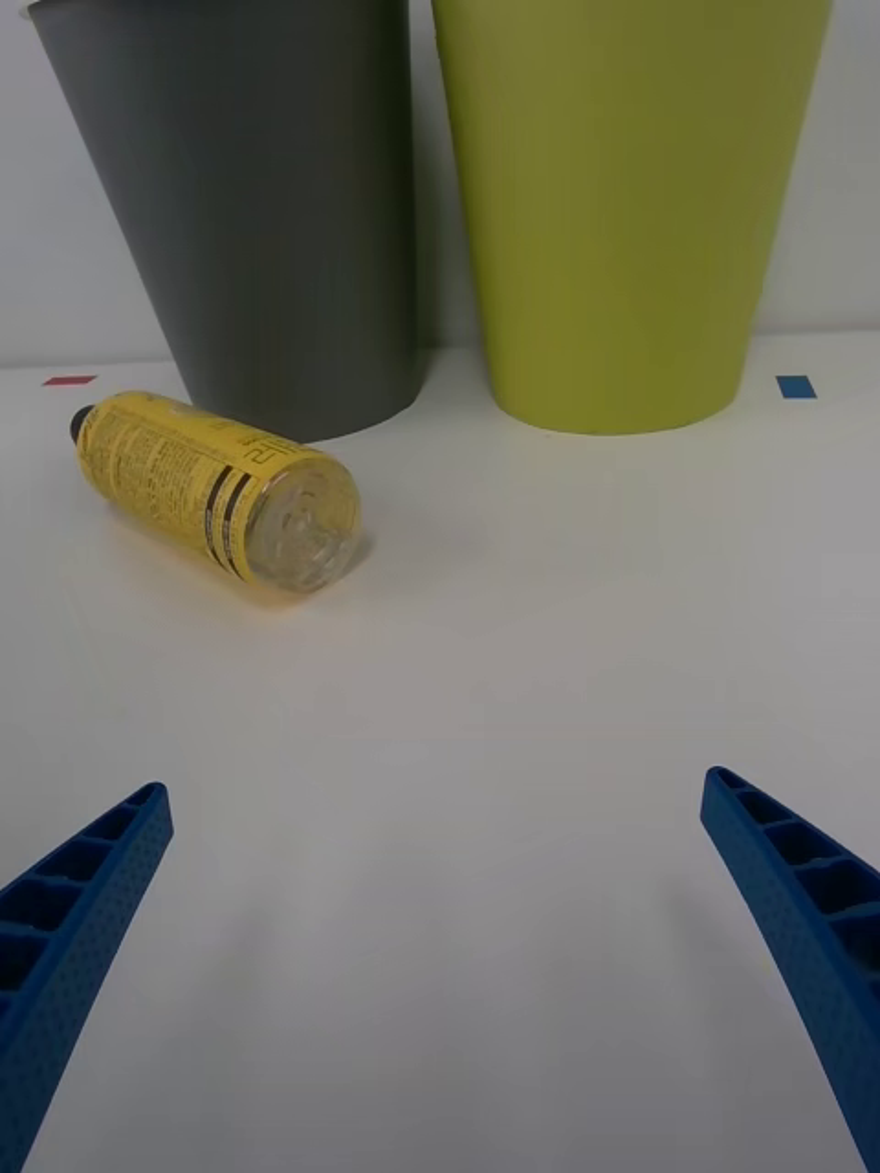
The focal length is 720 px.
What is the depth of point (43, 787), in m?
0.24
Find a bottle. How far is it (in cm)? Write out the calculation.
Pixel: (215, 490)
Opposite edges: (192, 553), (240, 424)
Apparent size = √((240 - 192)² + (553 - 424)²) = 138 px
Actual size ≈ 6.0 cm
Distance = focal length · actual size / apparent size = 720 · 6.0 / 138 = 31.3 cm
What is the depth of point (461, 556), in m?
0.33
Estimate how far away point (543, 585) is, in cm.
30.7
